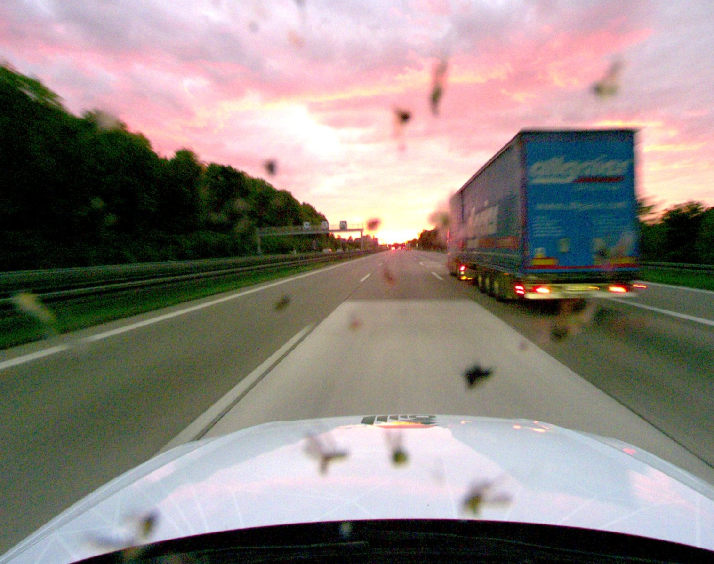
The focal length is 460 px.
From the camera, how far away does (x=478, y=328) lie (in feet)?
26.6

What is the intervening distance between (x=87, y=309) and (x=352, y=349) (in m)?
7.33

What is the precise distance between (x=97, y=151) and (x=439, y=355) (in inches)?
2685

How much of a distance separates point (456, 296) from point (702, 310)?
6122 mm

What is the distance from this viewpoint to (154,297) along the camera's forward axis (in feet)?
44.3

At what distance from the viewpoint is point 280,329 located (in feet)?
28.4

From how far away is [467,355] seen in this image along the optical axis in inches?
245

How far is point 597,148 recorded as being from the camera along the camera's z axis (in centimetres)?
812

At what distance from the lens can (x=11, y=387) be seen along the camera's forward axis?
5.52 m

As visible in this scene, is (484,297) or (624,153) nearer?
(624,153)

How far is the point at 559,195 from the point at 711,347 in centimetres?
350

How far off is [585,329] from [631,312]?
2.62 metres

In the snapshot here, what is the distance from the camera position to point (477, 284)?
17.6m

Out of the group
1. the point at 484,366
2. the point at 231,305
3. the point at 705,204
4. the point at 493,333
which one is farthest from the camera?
the point at 705,204

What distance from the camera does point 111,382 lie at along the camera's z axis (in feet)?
18.3

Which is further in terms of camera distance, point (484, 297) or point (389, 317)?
point (484, 297)

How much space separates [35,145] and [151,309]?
44456 millimetres

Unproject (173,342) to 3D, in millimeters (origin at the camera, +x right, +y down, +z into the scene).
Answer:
(-2916, 936, 7776)

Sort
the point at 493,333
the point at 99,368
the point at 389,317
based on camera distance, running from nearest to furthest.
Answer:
the point at 99,368, the point at 493,333, the point at 389,317

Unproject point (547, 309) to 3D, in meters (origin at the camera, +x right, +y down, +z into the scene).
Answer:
(4.44, 0.63, 10.32)

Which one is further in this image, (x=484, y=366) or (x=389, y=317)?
(x=389, y=317)

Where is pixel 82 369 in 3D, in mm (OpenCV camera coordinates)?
(-3397, 1059, 6133)

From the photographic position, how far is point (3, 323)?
906 centimetres
